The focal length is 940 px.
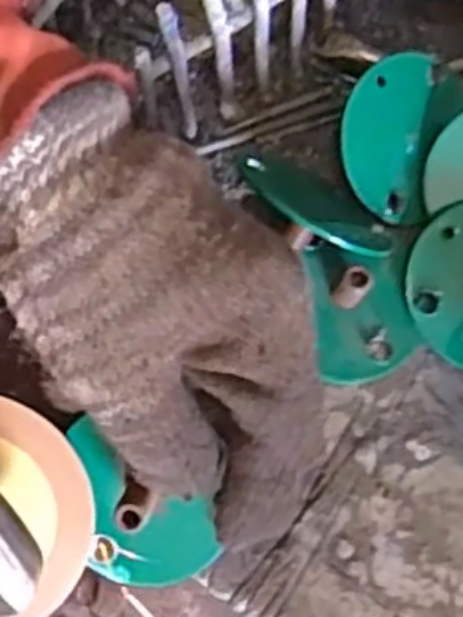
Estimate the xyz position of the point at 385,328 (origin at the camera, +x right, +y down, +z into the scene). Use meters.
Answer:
(0.062, 0.008, 0.373)

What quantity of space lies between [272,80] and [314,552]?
0.659 feet

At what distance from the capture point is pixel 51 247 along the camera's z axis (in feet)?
0.923

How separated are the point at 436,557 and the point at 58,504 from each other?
139 millimetres

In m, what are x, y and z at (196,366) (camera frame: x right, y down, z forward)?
(-0.011, 0.019, 0.303)

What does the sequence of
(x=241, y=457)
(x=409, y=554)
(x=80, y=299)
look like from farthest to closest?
(x=409, y=554) > (x=241, y=457) > (x=80, y=299)

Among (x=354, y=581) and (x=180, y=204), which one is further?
(x=354, y=581)

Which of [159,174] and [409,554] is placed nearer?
[159,174]

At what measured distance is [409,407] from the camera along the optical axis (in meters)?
0.367

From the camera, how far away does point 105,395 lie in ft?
0.956

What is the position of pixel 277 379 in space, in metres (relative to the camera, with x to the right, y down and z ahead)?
(0.015, 0.022, 0.298)

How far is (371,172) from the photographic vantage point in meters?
0.375

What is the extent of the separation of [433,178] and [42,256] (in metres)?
0.173

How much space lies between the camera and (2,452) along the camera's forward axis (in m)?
0.337

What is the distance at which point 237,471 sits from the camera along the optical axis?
318mm

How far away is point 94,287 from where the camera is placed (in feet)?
0.923

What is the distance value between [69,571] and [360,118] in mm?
203

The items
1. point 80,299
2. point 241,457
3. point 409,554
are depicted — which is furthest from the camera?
point 409,554

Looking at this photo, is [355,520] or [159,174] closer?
[159,174]

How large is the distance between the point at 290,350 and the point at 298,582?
0.326ft

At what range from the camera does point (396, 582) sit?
0.344m

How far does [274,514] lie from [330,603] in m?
0.045

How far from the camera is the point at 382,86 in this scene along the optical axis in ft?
1.207
